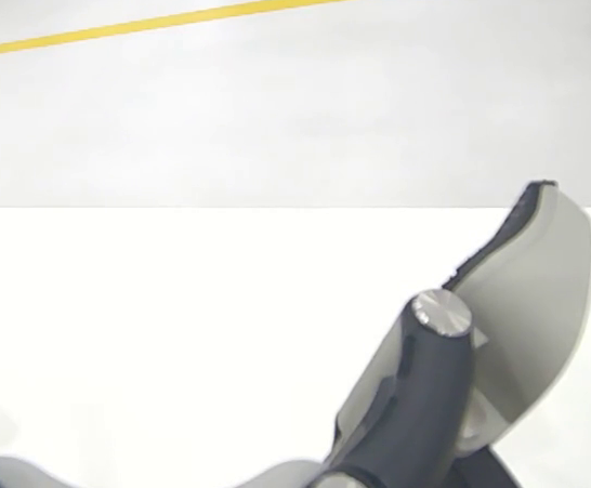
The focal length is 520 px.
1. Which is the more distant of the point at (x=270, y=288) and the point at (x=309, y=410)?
point at (x=270, y=288)
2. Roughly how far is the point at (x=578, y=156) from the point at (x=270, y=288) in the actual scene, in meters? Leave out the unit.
1.04
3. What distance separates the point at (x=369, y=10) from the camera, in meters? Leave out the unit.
1.70
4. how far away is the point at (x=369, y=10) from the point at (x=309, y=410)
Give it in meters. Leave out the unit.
1.63
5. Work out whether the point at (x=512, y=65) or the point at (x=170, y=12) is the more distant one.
point at (x=170, y=12)
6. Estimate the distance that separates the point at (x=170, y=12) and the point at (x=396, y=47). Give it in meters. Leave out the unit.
0.96
